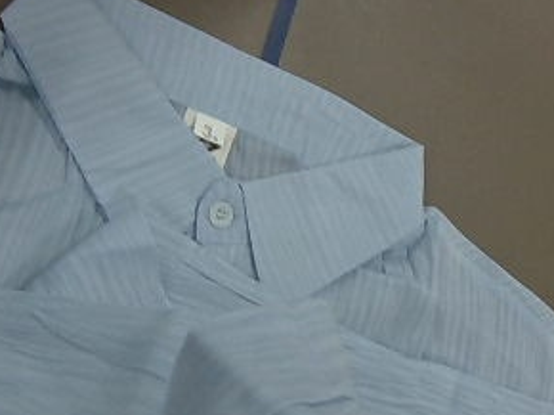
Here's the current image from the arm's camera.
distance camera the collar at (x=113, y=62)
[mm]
384 millimeters
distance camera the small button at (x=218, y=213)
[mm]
399 millimeters
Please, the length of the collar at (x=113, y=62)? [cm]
19.5 centimeters
